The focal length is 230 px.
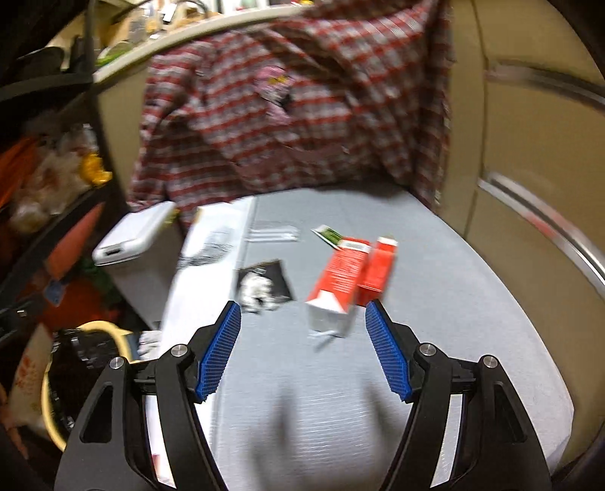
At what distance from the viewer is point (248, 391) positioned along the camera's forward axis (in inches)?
7.62

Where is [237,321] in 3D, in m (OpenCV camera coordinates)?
(-0.031, 0.035, 0.105)

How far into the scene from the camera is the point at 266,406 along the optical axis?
180 mm

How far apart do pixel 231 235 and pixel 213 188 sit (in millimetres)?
278

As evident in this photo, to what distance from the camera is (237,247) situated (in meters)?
0.40

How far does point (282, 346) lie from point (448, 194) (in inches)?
15.12

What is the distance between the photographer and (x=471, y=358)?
0.591 ft

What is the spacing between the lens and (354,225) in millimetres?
418

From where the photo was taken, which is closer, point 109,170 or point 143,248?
point 143,248

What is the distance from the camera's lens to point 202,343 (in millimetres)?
77

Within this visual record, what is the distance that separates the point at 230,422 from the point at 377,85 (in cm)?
49.9

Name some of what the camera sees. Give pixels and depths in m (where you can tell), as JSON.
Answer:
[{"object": "clear sachet", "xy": [272, 234]}, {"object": "grey table", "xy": [435, 302], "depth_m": 0.252}]

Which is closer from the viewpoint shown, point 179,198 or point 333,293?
point 333,293

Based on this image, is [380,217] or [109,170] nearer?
[380,217]

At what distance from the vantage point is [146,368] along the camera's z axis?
0.06 m

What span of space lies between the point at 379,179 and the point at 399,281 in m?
0.37

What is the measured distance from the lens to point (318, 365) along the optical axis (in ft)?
0.70

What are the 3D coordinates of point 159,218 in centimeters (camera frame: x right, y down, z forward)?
(-35.5, -7.3, 49.8)
